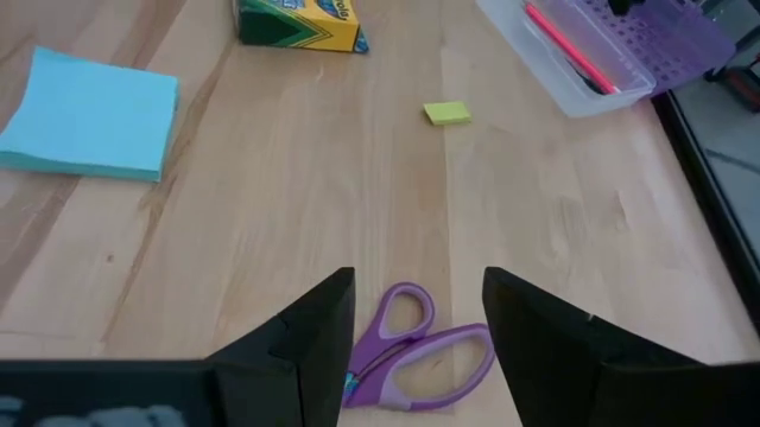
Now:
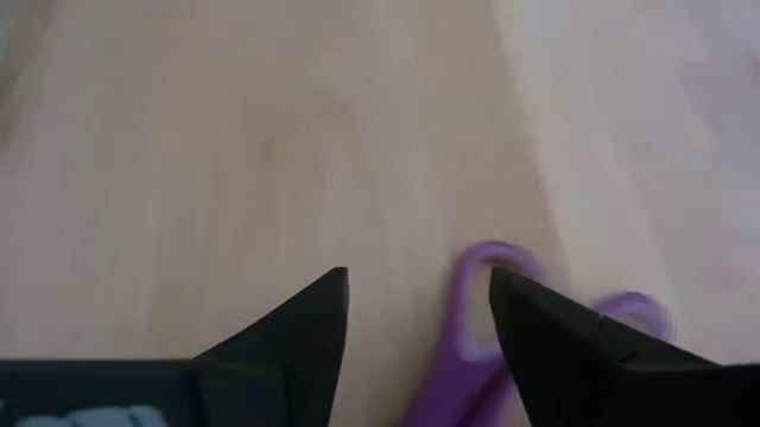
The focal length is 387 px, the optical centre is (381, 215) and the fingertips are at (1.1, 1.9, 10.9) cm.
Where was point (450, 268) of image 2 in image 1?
[382, 294]
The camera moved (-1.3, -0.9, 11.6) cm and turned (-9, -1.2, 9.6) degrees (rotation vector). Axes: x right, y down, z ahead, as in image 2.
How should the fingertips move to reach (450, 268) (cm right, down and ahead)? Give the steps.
In image 1: (382, 294)
Lens distortion: small
With the camera's turn undone = (382, 294) rotated by (9, 1.2, -9.6) degrees = (398, 231)
Parallax in x = 398 − 450 = -52 px
Pixels from centre = 398 − 381 = 17 px
Depth = (focal length × move right − pixels from centre × move ahead) ÷ parallax = (387 × (-1.3) − 17 × 11.6) ÷ (-52) = (-503.1 − 197.2) ÷ (-52) = -700.3 ÷ (-52) = 13.5 cm
Right of the camera = (x − centre x) × depth ÷ focal length = (450 − 381) × 13.5 ÷ 387 = 2.4 cm
Down from the camera = (y − centre y) × depth ÷ focal length = (268 − 215) × 13.5 ÷ 387 = 1.8 cm
Offset = (right, down, depth) − fingertips = (2.4, 1.8, 13.5) − (1.1, 1.9, 10.9) = (1.3, -0.1, 2.6) cm
Between the fingers? no
